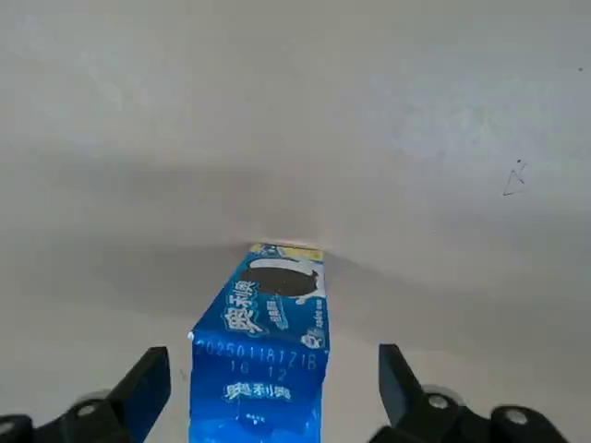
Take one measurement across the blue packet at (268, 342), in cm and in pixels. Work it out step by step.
True size: about 6.1 cm
Opposite edges: (191, 342), (330, 343)
Size in pixels = sqrt((330 - 191)^2 + (343 - 342)^2) = 139 px
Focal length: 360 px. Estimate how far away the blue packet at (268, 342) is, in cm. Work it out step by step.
Depth = focal length * true size / size in pixels = 360 * 6.1 / 139 = 15.8 cm
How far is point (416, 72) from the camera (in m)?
0.28
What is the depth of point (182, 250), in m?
0.32
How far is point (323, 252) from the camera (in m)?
0.32
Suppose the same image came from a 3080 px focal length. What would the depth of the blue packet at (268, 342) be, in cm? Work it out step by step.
Depth = focal length * true size / size in pixels = 3080 * 6.1 / 139 = 135.2 cm
